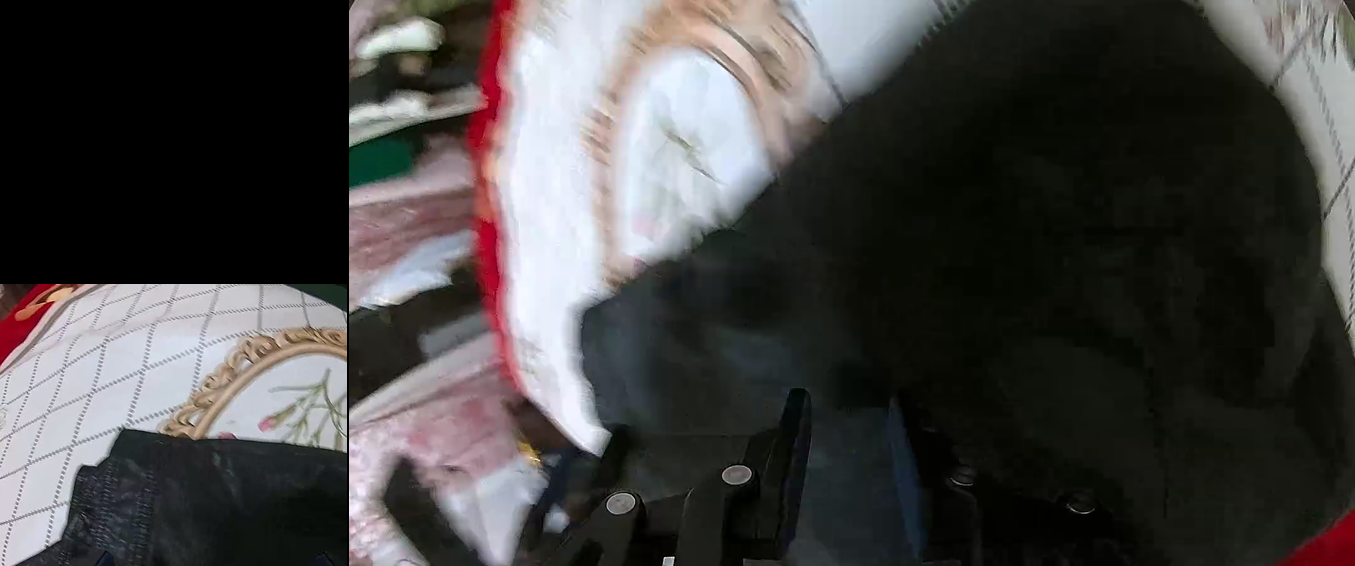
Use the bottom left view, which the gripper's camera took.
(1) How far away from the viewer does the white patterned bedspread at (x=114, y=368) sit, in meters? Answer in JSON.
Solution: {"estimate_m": 0.268}
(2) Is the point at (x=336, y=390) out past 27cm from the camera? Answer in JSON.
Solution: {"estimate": false}
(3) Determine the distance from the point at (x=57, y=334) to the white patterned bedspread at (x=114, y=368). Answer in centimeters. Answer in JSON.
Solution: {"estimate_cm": 16.5}
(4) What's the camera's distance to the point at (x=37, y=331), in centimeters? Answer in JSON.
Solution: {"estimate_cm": 36.4}
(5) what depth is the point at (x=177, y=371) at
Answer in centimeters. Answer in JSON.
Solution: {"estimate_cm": 24.5}
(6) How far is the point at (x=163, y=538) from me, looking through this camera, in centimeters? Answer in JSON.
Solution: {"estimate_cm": 16.2}
